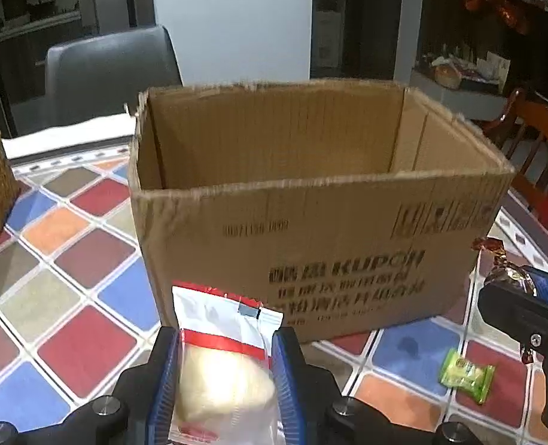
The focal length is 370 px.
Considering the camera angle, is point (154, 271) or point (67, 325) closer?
point (154, 271)

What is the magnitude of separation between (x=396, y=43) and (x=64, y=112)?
8.220 ft

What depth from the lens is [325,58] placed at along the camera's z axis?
3415 mm

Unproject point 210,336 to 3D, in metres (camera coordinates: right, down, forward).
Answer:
(-0.020, 0.037, 0.115)

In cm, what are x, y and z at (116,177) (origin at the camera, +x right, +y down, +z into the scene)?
(-20.4, -6.1, 44.8)

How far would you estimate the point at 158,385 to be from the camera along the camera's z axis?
3.21 inches

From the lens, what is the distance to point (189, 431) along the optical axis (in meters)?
0.104

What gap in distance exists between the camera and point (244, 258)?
0.193 m

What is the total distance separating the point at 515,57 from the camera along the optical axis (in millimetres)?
2171

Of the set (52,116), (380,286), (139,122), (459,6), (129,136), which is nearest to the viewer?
(139,122)

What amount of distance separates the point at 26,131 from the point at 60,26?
1.101 m

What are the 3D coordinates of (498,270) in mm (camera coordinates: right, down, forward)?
(100, 19, 140)

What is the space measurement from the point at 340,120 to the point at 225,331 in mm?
247

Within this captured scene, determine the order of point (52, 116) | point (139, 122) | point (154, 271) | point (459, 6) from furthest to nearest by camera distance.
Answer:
1. point (459, 6)
2. point (52, 116)
3. point (139, 122)
4. point (154, 271)

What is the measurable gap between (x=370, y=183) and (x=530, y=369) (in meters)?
0.245

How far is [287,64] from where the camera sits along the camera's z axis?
4.597 ft

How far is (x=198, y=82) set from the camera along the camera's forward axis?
4.417 feet

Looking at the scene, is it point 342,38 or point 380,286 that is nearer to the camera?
point 380,286

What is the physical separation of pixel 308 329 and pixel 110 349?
0.507ft

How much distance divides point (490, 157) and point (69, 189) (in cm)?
46.4

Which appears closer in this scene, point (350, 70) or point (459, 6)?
point (459, 6)

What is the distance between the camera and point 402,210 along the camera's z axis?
196 mm

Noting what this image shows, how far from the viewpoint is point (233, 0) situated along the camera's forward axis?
1.179 meters
